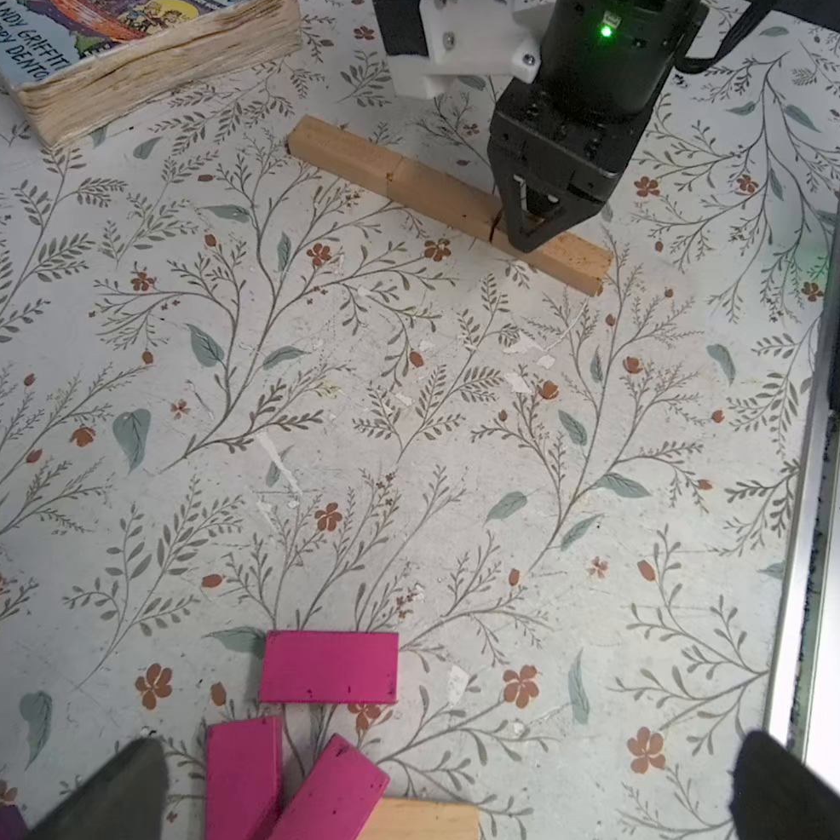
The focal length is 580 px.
Looking at the photo, should the gripper move up or down to increase its distance from the tan block at [421, 838]?
up
If the gripper moves 3 centimeters straight forward, do its fingertips undershoot the position level with the tan block at [421, 838]? (Y/N)
Y
